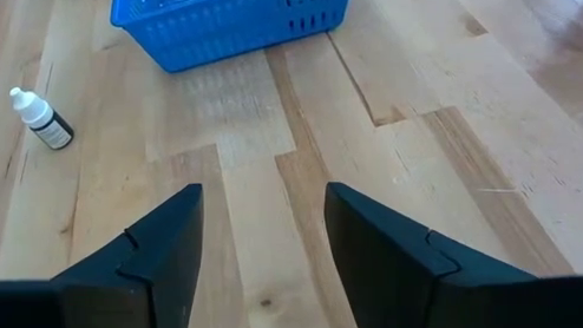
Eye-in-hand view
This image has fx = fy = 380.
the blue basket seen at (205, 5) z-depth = 220 mm
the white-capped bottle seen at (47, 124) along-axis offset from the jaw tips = 128 mm
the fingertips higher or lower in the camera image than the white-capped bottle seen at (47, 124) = lower
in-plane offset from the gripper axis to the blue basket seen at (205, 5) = 28 mm left, then 51 mm up
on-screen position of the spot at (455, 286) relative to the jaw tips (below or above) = below
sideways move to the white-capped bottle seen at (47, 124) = 128 mm left
